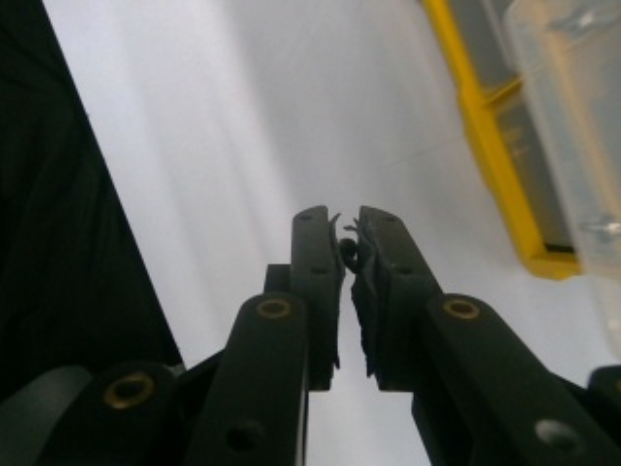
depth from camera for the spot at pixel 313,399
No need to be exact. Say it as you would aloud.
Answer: Thirty-four centimetres
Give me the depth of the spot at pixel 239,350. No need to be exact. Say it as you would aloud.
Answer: Six centimetres
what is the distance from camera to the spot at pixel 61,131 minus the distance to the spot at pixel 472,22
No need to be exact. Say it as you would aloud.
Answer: Eight centimetres
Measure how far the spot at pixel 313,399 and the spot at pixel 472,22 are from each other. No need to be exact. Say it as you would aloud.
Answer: Thirty-one centimetres
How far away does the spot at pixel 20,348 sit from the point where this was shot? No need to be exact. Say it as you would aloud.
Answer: Thirty-eight centimetres
